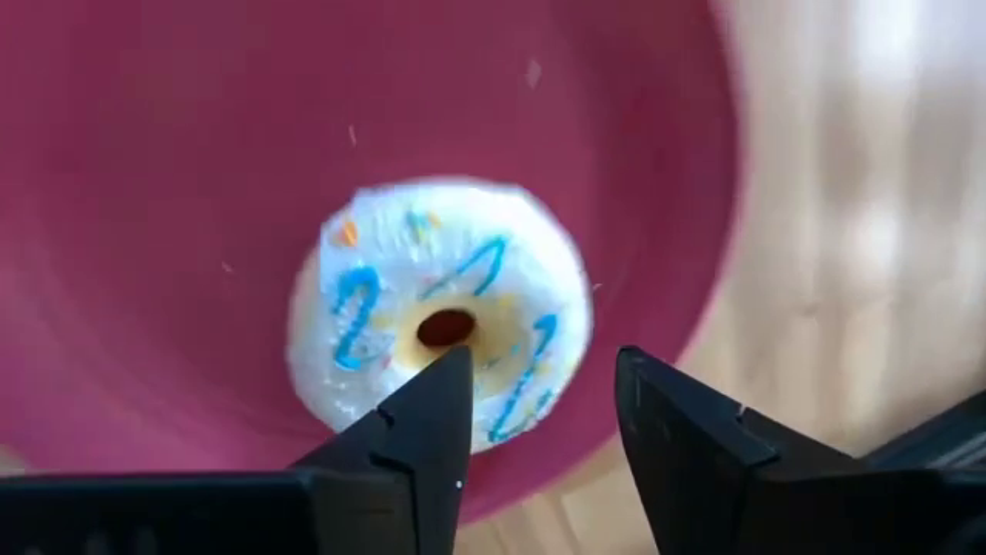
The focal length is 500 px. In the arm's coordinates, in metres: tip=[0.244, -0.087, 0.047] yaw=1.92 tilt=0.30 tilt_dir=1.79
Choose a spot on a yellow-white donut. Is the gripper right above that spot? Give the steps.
Yellow-white donut: at (439, 245)
Going straight down, the gripper lands at: (516, 318)
Gap right in the image ≈ -0.020 m
Gap up in the image ≈ 0.022 m
Image right, in the arm's axes = (cos(yaw), sin(yaw)) = (cos(1.92), sin(1.92)) = (-0.342, 0.940)
Image up, in the arm's axes = (-sin(yaw), cos(yaw)) = (-0.940, -0.342)
Move = gap right × image right + gap up × image up = -0.020 × (-0.342, 0.940) + 0.022 × (-0.940, -0.342) = (-0.014, -0.026) m
New position = tip + move = (0.244, -0.087) + (-0.014, -0.026) = (0.230, -0.113) m
Distance to move = √((-0.014)² + (-0.026)²) = 0.030 m
Lined up (within 0.02 m)? 0.030 ≥ 0.02, so no
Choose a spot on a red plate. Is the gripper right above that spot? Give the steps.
Red plate: at (204, 114)
Going straight down, the gripper lands at: (516, 318)
Gap right in the image ≈ -0.070 m
Gap up in the image ≈ 0.049 m
Image right, in the arm's axes = (cos(yaw), sin(yaw)) = (cos(1.92), sin(1.92)) = (-0.342, 0.940)
Image up, in the arm's axes = (-sin(yaw), cos(yaw)) = (-0.940, -0.342)
Move = gap right × image right + gap up × image up = -0.070 × (-0.342, 0.940) + 0.049 × (-0.940, -0.342) = (-0.022, -0.083) m
New position = tip + move = (0.244, -0.087) + (-0.022, -0.083) = (0.222, -0.170) m
Distance to move = √((-0.022)² + (-0.083)²) = 0.086 m
Lined up (within 0.02 m)? 0.086 ≥ 0.02, so no
